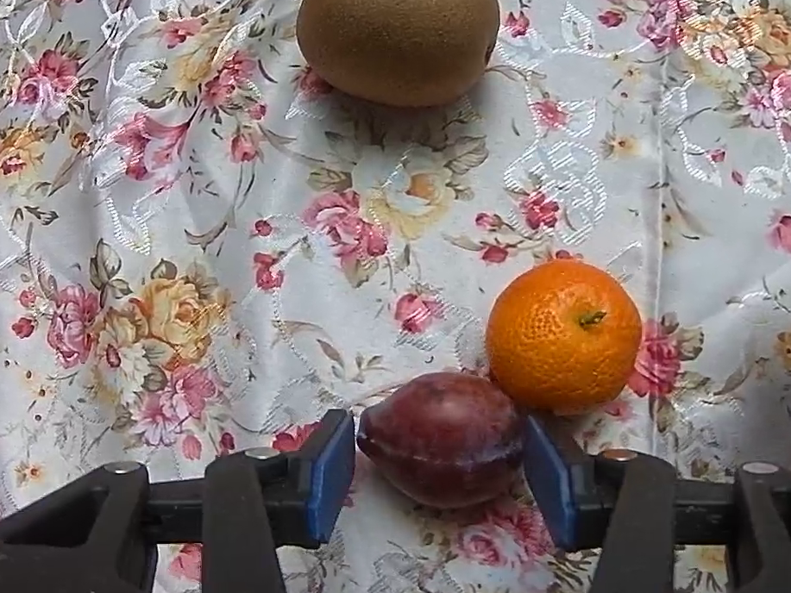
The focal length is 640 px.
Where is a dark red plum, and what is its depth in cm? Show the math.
Location: (442, 440)
Endpoints: (389, 482), (511, 400)
Size in the image = √((511 - 389)² + (482 - 400)²) = 147 px
Actual size ≈ 3.6 cm
Distance from the camera = focal length × actual size / size in the image = 640 × 3.6 / 147 = 15.7 cm
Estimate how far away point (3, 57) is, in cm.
20.9
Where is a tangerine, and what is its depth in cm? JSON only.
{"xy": [563, 336], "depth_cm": 15.6}
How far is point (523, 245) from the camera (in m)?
0.19
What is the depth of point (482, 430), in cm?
14.6
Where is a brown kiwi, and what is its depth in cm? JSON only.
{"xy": [397, 17], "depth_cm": 16.4}
